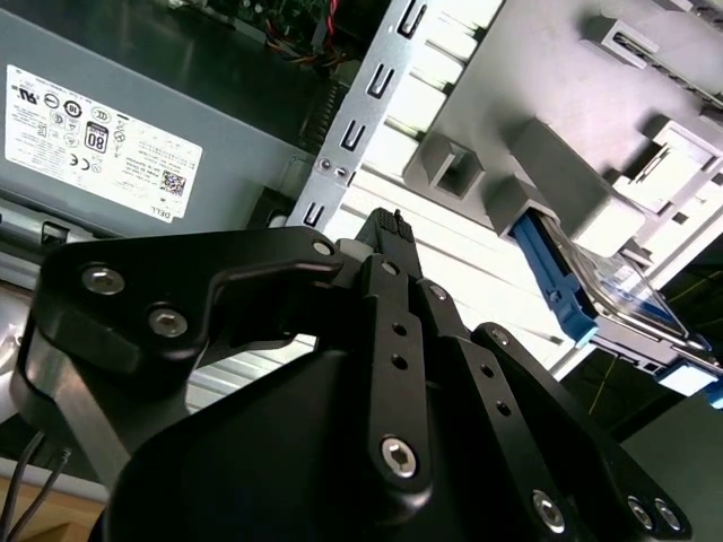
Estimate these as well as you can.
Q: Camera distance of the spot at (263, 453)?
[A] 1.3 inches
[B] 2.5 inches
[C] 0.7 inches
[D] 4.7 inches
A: [B] 2.5 inches
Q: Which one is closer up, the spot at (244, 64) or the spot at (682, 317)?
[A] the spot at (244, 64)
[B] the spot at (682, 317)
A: [A] the spot at (244, 64)
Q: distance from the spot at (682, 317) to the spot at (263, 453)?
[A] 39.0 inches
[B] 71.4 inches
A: [B] 71.4 inches
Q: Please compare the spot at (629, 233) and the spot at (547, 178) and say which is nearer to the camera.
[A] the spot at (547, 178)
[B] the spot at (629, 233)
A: [B] the spot at (629, 233)
